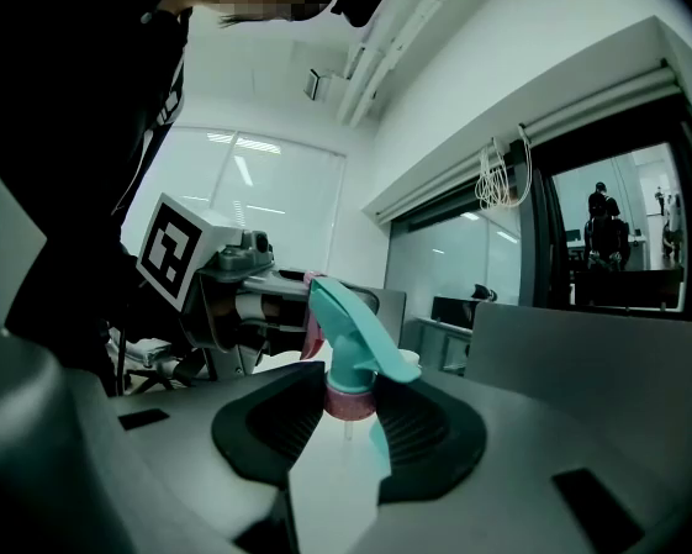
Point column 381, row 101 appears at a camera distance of 1.66 m.
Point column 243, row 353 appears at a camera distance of 0.14 m.
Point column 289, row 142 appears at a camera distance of 1.65 m.
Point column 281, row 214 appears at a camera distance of 1.67 m.
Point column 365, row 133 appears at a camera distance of 1.81 m.
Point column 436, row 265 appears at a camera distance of 1.74 m.
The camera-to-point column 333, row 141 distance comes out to 1.74 m.
